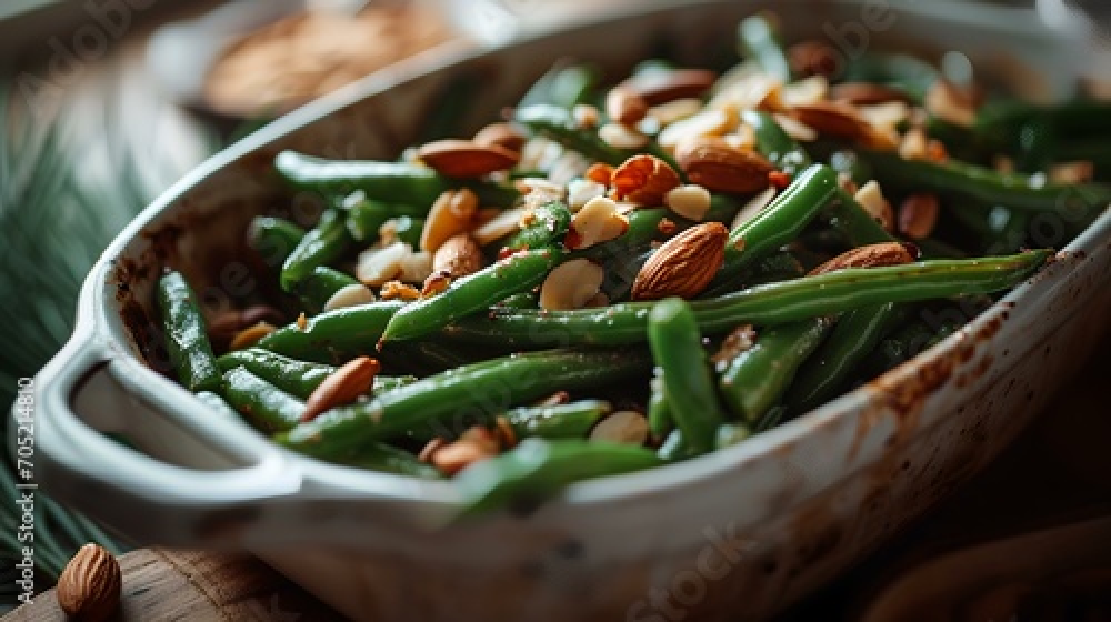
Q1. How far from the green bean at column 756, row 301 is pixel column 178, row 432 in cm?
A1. around 11.9cm

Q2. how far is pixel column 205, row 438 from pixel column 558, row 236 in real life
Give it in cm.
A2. around 9.2cm

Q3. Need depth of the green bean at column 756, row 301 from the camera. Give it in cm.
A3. around 36.4cm

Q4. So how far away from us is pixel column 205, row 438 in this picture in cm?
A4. around 33.1cm

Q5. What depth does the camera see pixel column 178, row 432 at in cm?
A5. around 33.7cm

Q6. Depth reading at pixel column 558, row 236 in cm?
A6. around 38.1cm

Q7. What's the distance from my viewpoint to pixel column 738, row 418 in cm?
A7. around 34.6cm

